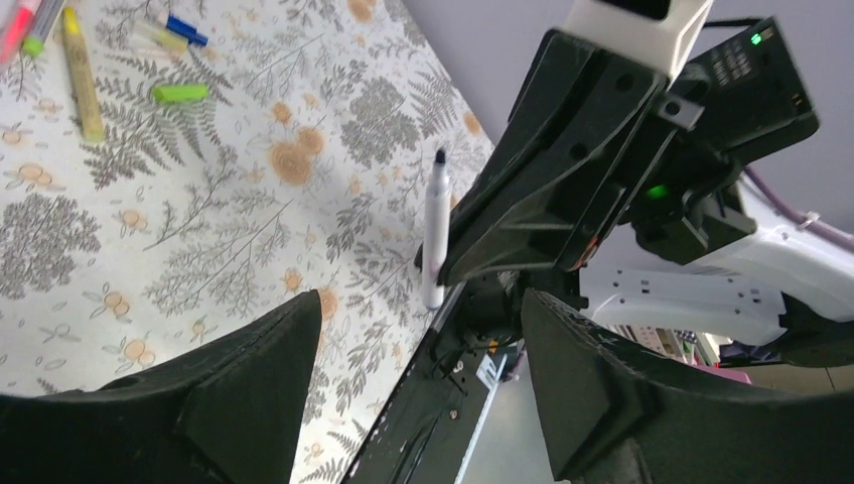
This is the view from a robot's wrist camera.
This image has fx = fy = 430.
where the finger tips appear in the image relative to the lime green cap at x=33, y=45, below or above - below
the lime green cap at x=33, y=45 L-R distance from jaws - 26.6 cm left
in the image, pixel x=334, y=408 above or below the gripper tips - below
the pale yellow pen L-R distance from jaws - 25.3 cm left
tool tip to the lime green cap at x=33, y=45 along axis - 20.9 cm
